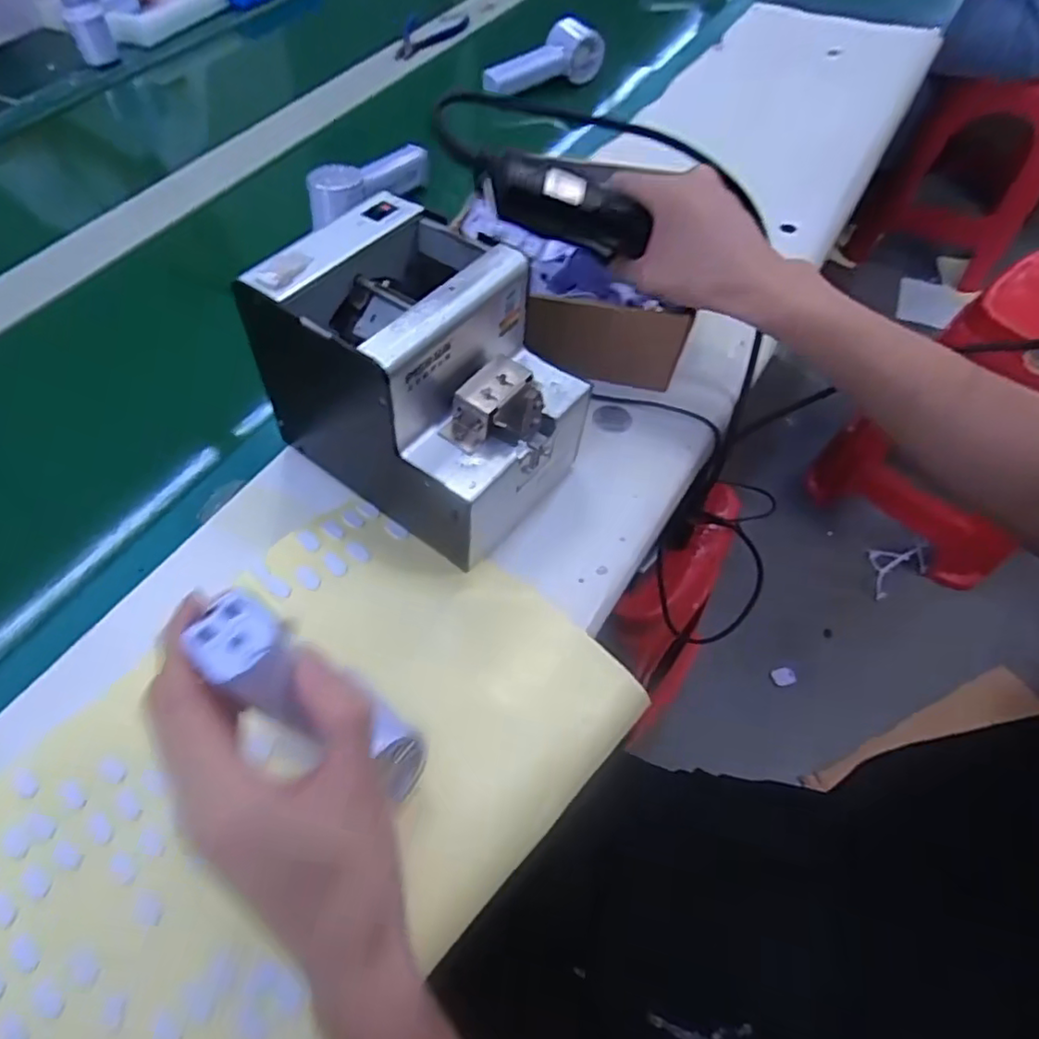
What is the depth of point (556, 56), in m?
0.77
